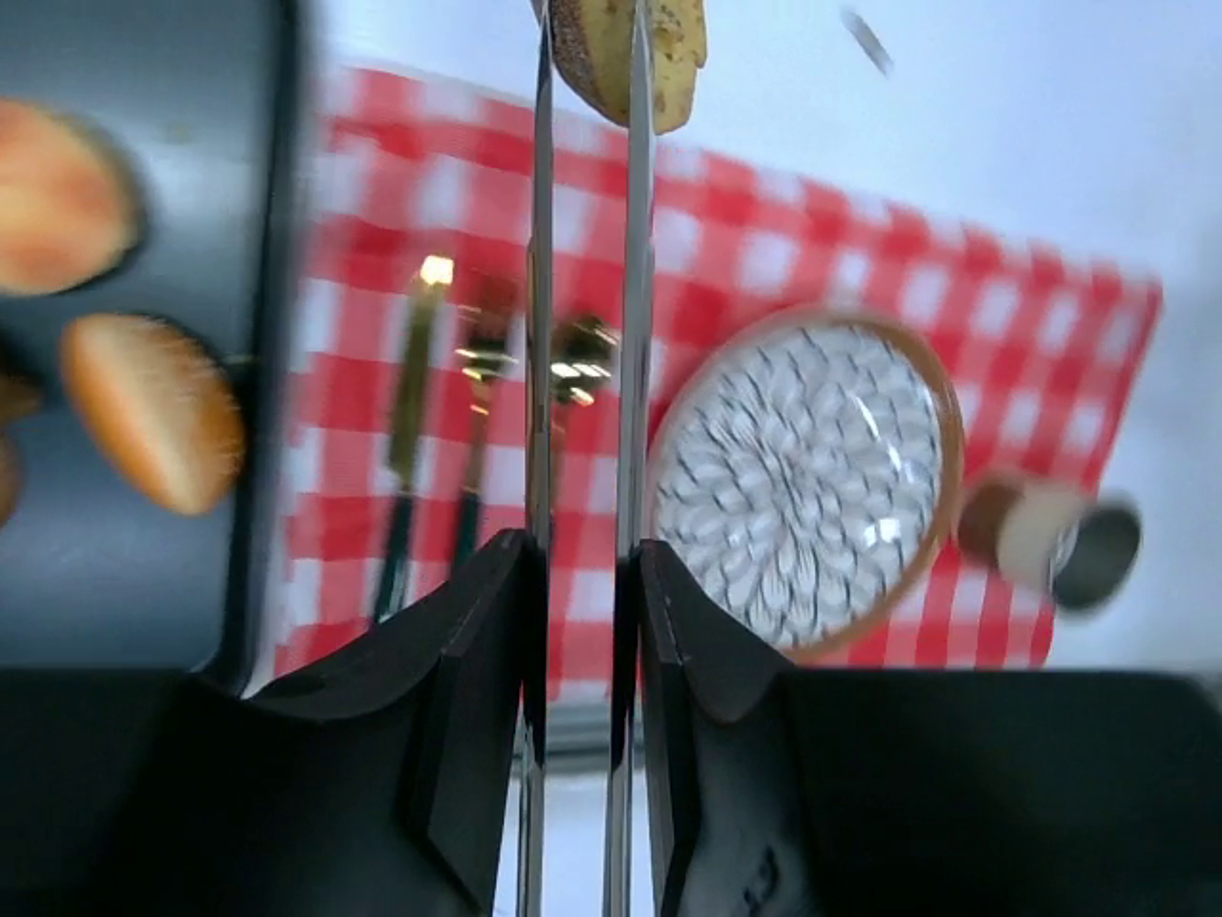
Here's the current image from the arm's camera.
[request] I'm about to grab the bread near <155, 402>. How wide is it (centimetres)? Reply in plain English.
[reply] The bread near <155, 402> measures 5.0 centimetres across.
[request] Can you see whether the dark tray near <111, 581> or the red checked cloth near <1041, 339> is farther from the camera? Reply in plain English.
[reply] Of the dark tray near <111, 581> and the red checked cloth near <1041, 339>, the one with the larger depth is the red checked cloth.
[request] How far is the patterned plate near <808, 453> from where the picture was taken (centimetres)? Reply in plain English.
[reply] The distance from the camera to the patterned plate near <808, 453> is 43.1 centimetres.
